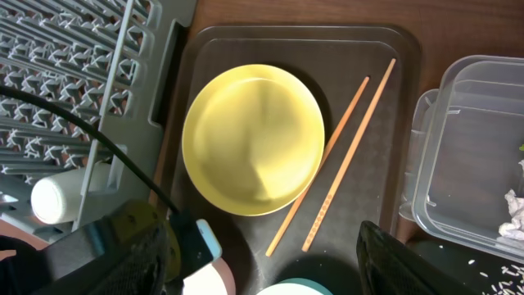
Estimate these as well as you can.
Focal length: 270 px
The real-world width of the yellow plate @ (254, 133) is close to 187 millimetres.
